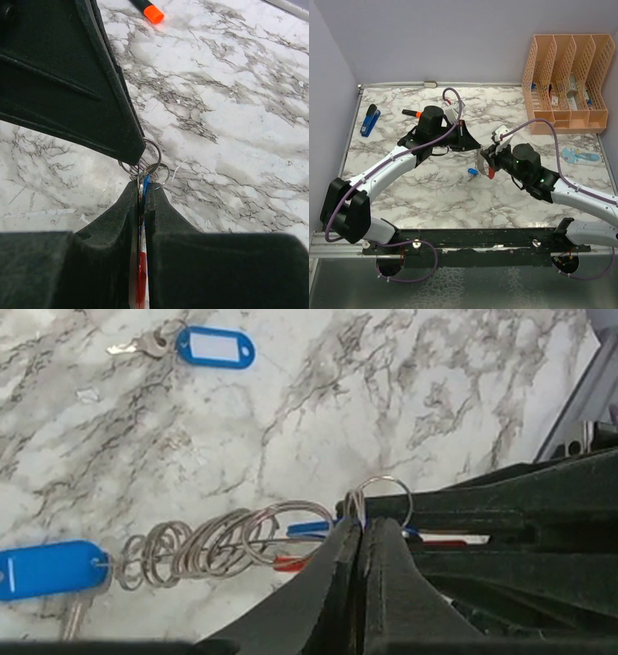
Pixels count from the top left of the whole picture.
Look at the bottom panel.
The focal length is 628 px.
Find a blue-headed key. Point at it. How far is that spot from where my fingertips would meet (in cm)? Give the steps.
Where the fingertips would meet: at (364, 532), depth ≈ 14.9 cm
Blue-headed key: at (39, 572), depth ≈ 27.0 cm
Ahead = object depth - fingertip depth = 27.0 - 14.9 = 12.1 cm
Right of the fingertips ≈ -14.8 cm
Down from the fingertips ≈ 3.3 cm
Straight-line distance = √(ahead² + right² + down²) = √(12.1² + (-14.8)² + 3.3²) = 19.4 cm
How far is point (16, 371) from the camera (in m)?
0.283
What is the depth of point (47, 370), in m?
0.292
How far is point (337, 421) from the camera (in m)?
0.418
